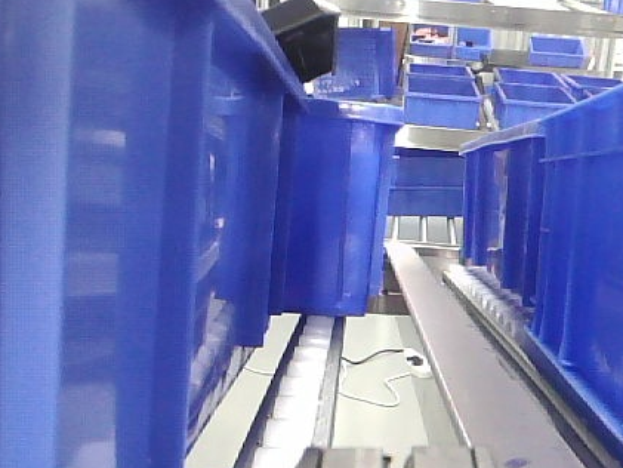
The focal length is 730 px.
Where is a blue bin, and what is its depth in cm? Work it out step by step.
Pixel: (338, 144)
Edges: (325, 315), (345, 102)
Size in the image = √((345 - 325)² + (315 - 102)²) = 214 px
True size ≈ 18.2 cm
Depth = focal length · true size / size in the image = 730 · 18.2 / 214 = 62.1 cm
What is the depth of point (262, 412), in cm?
41.5
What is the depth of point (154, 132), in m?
0.213
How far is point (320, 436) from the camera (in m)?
0.395
